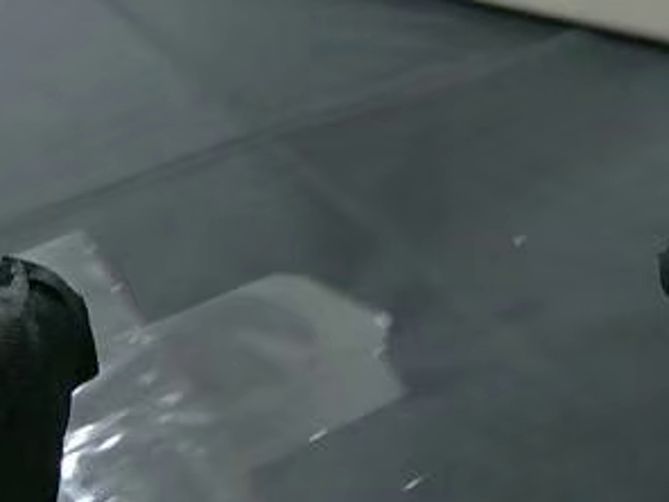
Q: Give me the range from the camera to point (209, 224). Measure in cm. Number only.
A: 28.5
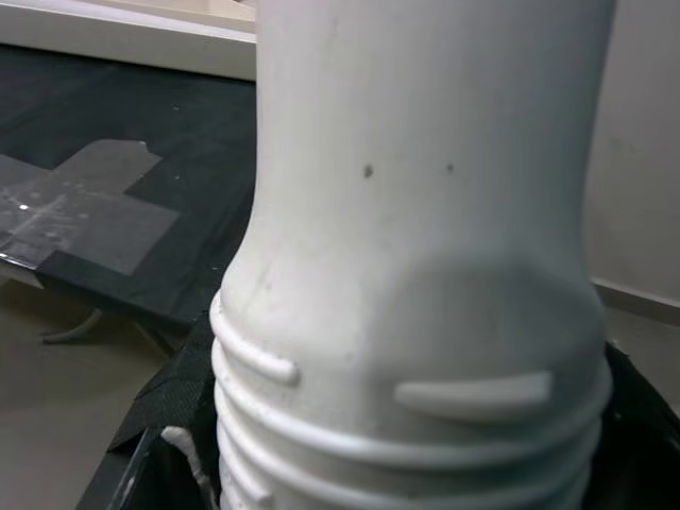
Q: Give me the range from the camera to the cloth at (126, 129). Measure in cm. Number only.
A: 35.1
